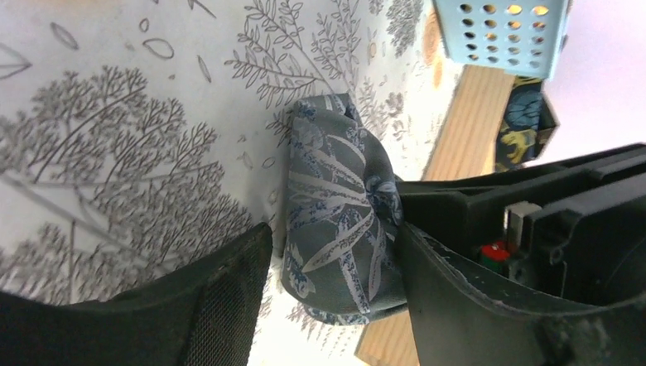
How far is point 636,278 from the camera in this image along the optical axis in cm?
9.7

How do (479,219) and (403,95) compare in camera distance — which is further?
(403,95)

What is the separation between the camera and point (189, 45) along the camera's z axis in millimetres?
103

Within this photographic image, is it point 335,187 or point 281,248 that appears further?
point 281,248

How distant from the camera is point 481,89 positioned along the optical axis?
1.169 feet

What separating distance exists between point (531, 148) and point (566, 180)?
244 mm

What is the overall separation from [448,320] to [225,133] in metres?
0.089

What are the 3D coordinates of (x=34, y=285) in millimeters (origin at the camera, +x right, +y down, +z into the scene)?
(-67, 24, 84)

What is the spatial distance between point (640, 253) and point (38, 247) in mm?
159

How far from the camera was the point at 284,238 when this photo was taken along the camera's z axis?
0.546ft

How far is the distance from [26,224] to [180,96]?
4.9 centimetres

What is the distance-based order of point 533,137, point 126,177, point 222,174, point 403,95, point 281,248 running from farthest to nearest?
1. point 533,137
2. point 403,95
3. point 281,248
4. point 222,174
5. point 126,177

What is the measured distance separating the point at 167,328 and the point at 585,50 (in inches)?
23.11

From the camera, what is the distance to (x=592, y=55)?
1.527 ft

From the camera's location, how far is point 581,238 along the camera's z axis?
97 millimetres

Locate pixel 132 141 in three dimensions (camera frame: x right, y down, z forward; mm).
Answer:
(-50, -11, 96)

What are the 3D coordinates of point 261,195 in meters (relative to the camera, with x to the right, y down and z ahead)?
(-0.025, 0.005, 0.145)

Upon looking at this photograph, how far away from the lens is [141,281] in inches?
4.26

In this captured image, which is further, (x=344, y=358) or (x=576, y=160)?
(x=344, y=358)

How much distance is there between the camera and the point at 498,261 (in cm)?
10.5

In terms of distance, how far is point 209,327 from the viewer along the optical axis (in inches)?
3.15

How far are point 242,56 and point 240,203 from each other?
0.052 meters

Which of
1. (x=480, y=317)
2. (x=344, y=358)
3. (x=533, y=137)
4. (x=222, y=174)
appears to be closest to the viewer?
(x=480, y=317)
